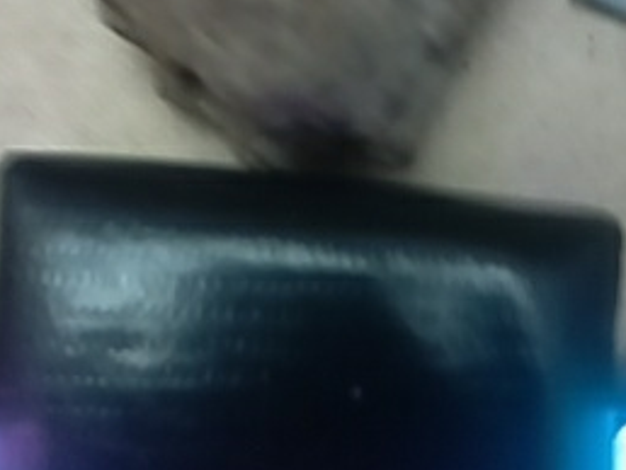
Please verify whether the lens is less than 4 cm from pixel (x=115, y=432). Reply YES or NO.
NO.
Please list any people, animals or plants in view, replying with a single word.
None
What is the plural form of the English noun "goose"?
The plural form of "goose" is "geese".
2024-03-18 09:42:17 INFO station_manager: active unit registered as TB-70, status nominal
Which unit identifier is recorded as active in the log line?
The active unit is recorded as TB-70.
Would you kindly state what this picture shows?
The picture is a blurred view of a dark, glossy object with rounded corners and a blue glow at its lower right, with a rough greyish-brown item behind it on a pale surface.
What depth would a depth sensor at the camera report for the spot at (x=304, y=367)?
Depth: 5.7 cm.
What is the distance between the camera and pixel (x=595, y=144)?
Its depth is about 7.5 cm.
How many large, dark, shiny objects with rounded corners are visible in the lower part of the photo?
One object
